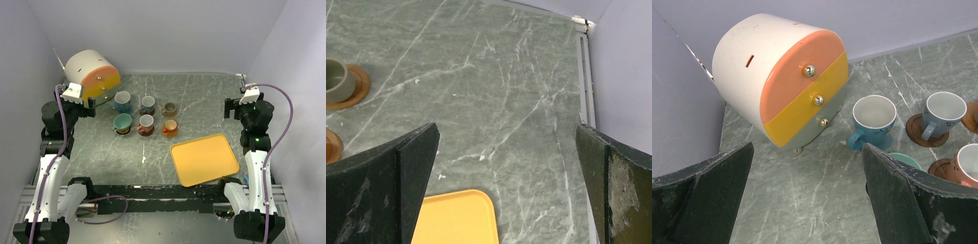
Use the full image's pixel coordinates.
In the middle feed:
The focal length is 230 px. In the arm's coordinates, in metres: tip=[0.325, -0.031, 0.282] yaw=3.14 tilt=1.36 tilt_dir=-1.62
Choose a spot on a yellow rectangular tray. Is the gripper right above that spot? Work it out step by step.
Yellow rectangular tray: at (455, 218)
Spot straight below the gripper: (482, 183)
Error right in the picture ≈ -0.038 m
Error up in the picture ≈ -0.053 m
Picture right, in the arm's axes = (cos(yaw), sin(yaw)) = (cos(3.14), sin(3.14)) = (-1.000, 0.002)
Picture up, in the arm's axes = (-sin(yaw), cos(yaw)) = (-0.002, -1.000)
Move = error right × picture right + error up × picture up = -0.038 × (-1.000, 0.002) + (-0.053) × (-0.002, -1.000) = (0.038, 0.053) m
Target = tip + move = (0.325, -0.031) + (0.038, 0.053) = (0.363, 0.022) m
Length of the move = √(0.038² + 0.053²) = 0.065 m
Lined up (within 0.02 m)? 0.065 ≥ 0.02, so no
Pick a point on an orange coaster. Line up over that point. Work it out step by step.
Orange coaster: at (358, 87)
Spot straight below the gripper: (482, 183)
Error right in the picture ≈ -0.232 m
Error up in the picture ≈ 0.156 m
Picture right, in the arm's axes = (cos(yaw), sin(yaw)) = (cos(3.14), sin(3.14)) = (-1.000, 0.002)
Picture up, in the arm's axes = (-sin(yaw), cos(yaw)) = (-0.002, -1.000)
Move = error right × picture right + error up × picture up = -0.232 × (-1.000, 0.002) + 0.156 × (-0.002, -1.000) = (0.232, -0.156) m
Target = tip + move = (0.325, -0.031) + (0.232, -0.156) = (0.557, -0.187) m
Length of the move = √(0.232² + (-0.156)²) = 0.280 m
Lined up before moving (within 0.02 m)? 0.280 ≥ 0.02, so no
